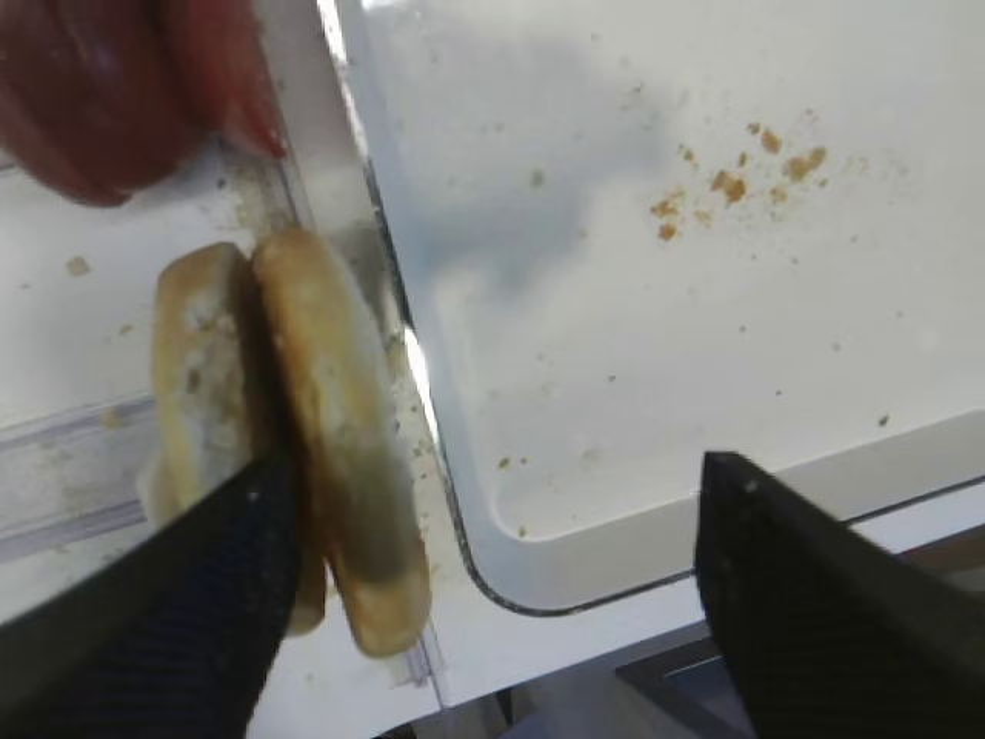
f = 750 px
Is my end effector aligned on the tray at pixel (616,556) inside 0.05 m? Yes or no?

no

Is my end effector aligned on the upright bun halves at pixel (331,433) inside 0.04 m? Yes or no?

yes

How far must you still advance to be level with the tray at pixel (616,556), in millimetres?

Ignoring sideways offset, the tray at pixel (616,556) is ahead of the fingertips along the gripper's pointing direction by 93 mm.

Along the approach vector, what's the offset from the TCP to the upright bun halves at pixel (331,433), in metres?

The forward offset of the upright bun halves at pixel (331,433) from the gripper's fingertips along the gripper's axis is 0.006 m.

